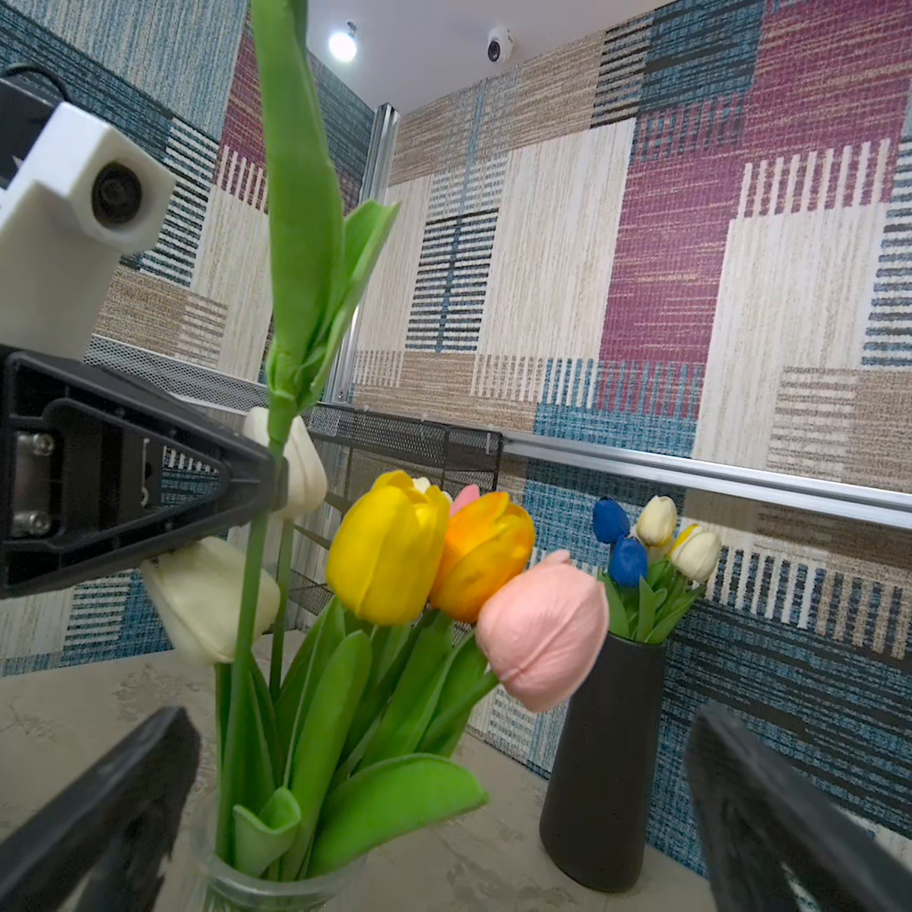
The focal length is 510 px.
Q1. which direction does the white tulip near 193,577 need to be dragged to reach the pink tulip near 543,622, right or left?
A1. right

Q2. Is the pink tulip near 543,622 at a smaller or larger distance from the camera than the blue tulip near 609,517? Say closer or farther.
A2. closer

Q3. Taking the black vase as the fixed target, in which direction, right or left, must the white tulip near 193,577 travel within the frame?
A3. right

